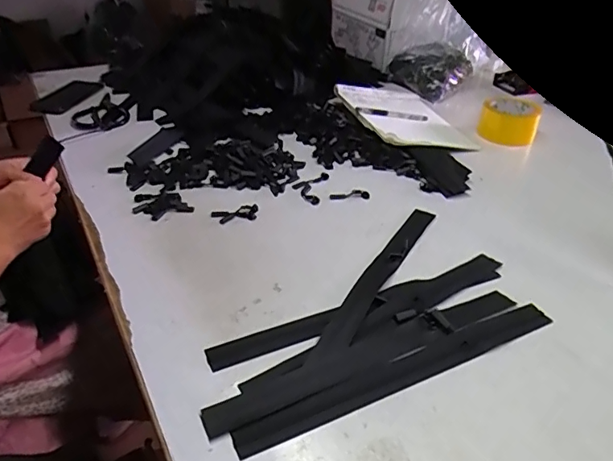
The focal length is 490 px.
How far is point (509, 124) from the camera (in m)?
0.900
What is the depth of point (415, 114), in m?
0.964
